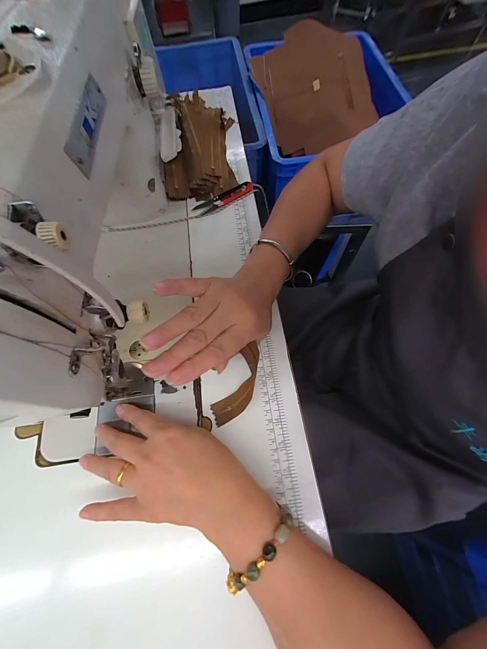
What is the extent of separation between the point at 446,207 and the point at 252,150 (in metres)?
0.470

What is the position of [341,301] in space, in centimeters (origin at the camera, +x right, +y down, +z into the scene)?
(19.2, -4.5, 50.7)

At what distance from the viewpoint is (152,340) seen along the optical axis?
197 mm

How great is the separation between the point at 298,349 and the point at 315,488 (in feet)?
0.911

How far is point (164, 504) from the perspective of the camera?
0.719ft

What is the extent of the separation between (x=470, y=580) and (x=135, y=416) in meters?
0.701

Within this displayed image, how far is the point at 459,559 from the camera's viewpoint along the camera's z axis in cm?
52.1

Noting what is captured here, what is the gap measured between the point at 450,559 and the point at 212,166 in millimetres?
906

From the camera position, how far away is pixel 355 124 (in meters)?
0.619

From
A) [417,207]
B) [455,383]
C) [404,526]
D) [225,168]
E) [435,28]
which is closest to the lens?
[455,383]

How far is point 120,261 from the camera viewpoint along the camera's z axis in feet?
1.262

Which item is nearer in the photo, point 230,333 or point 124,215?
point 230,333

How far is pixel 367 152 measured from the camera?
293 mm

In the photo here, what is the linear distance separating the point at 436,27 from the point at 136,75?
2.488 meters

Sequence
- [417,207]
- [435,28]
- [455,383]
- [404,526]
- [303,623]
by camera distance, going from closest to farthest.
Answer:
[303,623], [455,383], [417,207], [404,526], [435,28]

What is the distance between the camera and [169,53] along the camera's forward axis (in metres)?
0.751

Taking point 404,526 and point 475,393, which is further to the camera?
point 404,526

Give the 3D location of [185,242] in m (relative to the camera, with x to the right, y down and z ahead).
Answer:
(-0.089, -0.127, 0.401)

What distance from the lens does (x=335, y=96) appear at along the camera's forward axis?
1.880 ft

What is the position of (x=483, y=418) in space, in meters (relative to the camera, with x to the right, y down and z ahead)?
(0.185, 0.072, 0.200)

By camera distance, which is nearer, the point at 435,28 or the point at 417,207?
the point at 417,207

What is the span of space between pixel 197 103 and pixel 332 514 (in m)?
0.677

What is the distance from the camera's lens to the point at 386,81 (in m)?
0.642
